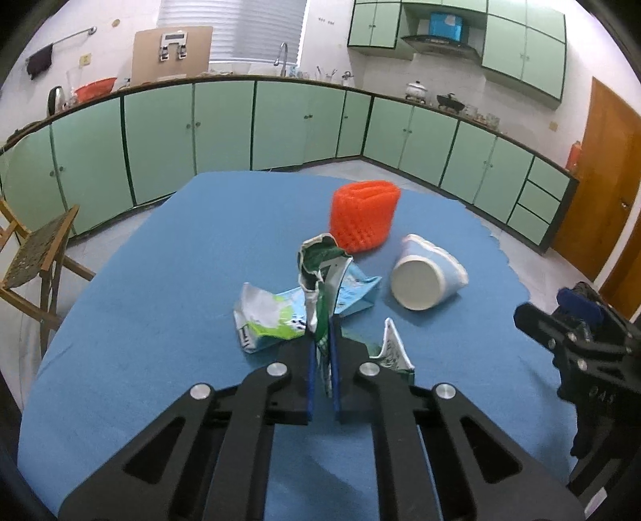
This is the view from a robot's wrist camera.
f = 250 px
**Question:** what is distance of point column 259, row 86 to the camera
[A] 6.00 m
[B] 1.29 m
[C] 2.78 m
[D] 12.97 m
**Answer:** B

**Question:** From where this photo was taken, how far away is point column 158, row 282?
[A] 0.43 m
[B] 0.20 m
[C] 0.10 m
**Answer:** B

**Question:** Need the closer of point column 241, row 154 and point column 345, row 51 to the camera.
[A] point column 241, row 154
[B] point column 345, row 51
**Answer:** A

**Question:** camera to point column 410, row 187 distance pls
[A] 0.66 m
[B] 0.96 m
[C] 2.05 m
[D] 1.40 m
**Answer:** C

**Question:** Determine the distance from point column 241, row 154 to point column 345, row 51.
[A] 5.42 m
[B] 3.26 m
[C] 1.17 m
[D] 1.95 m
**Answer:** D

**Question:** Point column 336, row 102 closer than point column 293, row 197?
[A] Yes
[B] No
**Answer:** B

